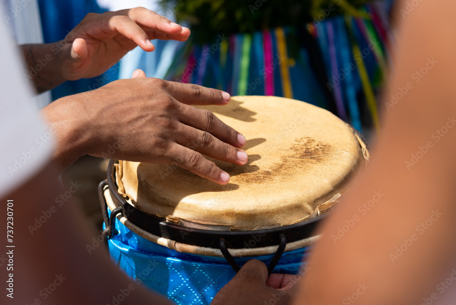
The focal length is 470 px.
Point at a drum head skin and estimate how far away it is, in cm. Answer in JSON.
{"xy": [267, 178], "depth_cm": 52.3}
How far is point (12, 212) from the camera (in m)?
0.411
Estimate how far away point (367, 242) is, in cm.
31.6
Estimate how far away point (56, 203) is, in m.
0.434
